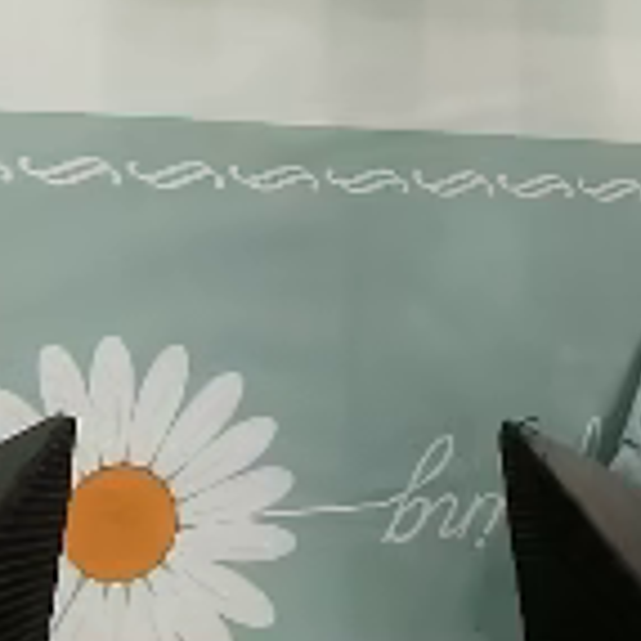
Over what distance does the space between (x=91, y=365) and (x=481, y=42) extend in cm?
18.8

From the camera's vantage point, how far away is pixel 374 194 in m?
0.39

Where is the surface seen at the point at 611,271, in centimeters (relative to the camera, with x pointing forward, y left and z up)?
(42.2, -11.4, 1.9)

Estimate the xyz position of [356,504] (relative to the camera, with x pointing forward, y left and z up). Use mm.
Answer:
(380, -13, -64)

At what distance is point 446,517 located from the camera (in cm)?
39.3

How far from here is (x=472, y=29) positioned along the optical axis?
40.1cm

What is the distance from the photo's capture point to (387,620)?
1.260ft

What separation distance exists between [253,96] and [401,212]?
6.8cm

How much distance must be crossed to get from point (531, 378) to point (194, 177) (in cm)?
14.8

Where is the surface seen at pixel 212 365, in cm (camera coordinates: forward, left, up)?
(36.1, 3.6, -1.5)

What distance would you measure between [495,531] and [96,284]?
6.77 inches

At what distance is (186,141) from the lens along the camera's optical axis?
359 mm

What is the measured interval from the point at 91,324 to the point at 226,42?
0.11 meters

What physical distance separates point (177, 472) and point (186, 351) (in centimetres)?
4.0

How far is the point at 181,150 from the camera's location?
0.36 m

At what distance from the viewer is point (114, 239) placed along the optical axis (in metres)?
0.35

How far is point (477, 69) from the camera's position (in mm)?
401

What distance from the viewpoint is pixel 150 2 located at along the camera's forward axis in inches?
13.98
